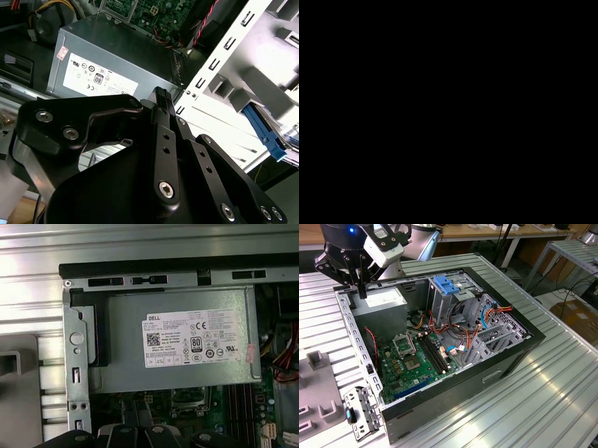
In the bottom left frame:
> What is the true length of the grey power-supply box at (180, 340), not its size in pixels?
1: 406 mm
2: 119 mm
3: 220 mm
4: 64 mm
2
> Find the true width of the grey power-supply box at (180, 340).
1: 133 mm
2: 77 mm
2
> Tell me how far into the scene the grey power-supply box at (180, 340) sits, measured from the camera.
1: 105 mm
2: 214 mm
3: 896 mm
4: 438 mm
2
